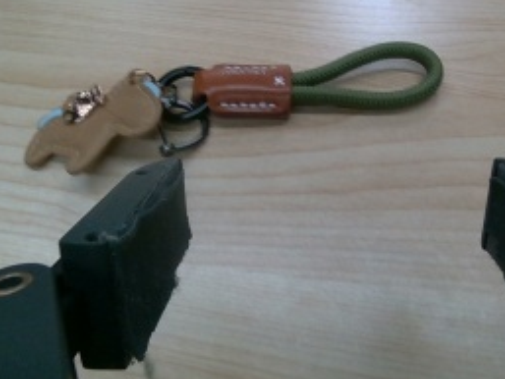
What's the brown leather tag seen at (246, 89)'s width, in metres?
Close to 0.021 metres.
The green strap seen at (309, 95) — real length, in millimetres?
My estimate is 61 millimetres.
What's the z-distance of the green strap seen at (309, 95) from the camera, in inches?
6.7 inches from the camera.
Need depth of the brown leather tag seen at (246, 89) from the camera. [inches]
The depth is 6.5 inches.
